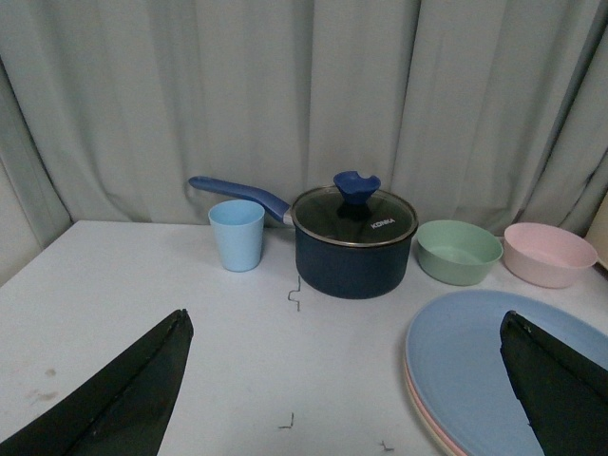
In order to align with the blue plate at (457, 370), should the arm translate left or right? Reply in plain English.
I'd say right.
Along the tool's pointing axis, how far past the tip is the blue plate? Reply in plain English.
19.0 cm.
Which way in the onboard image, up or down, gets the tool pointing at the blue plate? Reply in plain English.
Move the hand down.
